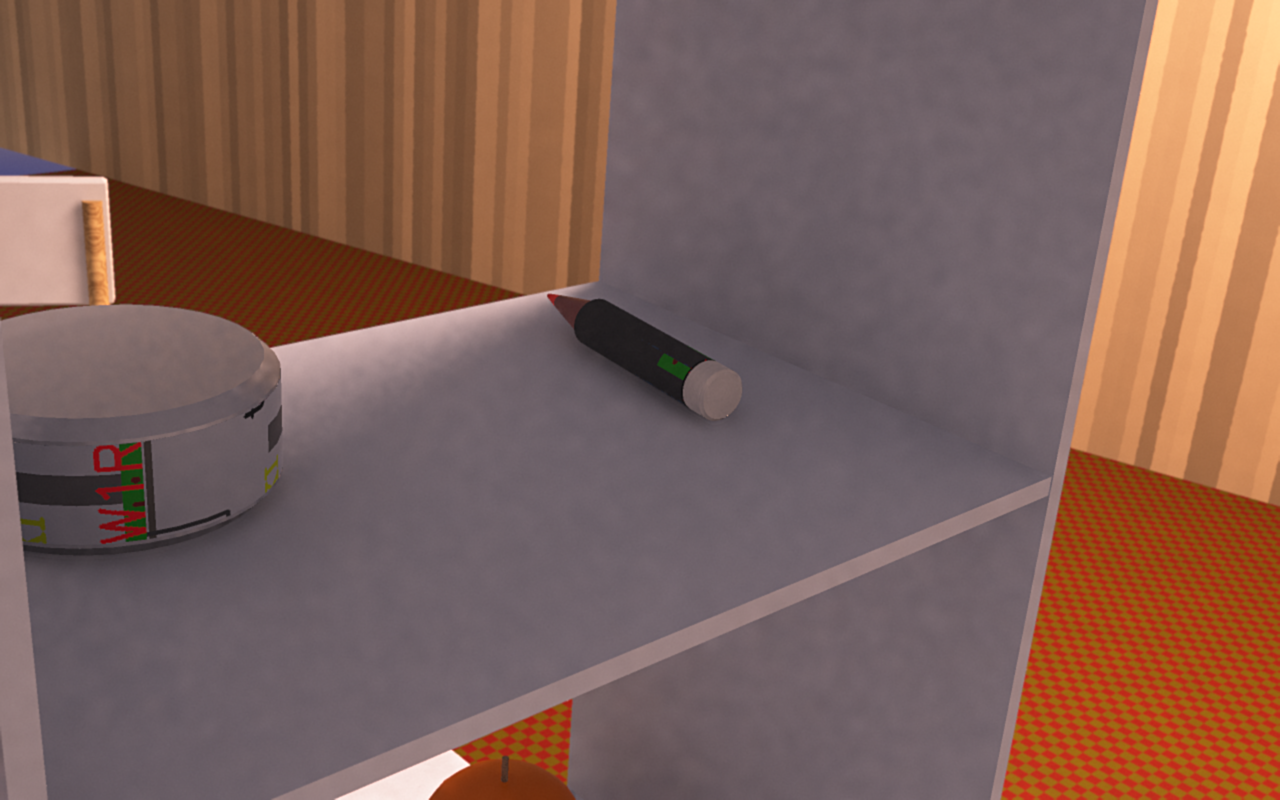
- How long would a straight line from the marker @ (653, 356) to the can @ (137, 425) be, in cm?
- 17.0 centimetres.
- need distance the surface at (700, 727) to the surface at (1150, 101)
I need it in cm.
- 306.3 centimetres.
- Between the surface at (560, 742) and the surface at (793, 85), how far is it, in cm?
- 204.9 centimetres.
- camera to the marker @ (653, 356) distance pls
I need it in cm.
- 46.3 centimetres.
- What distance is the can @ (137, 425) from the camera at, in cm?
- 34.2 centimetres.
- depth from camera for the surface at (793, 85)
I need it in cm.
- 47.5 centimetres.
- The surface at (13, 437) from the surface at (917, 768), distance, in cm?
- 30.3 centimetres.
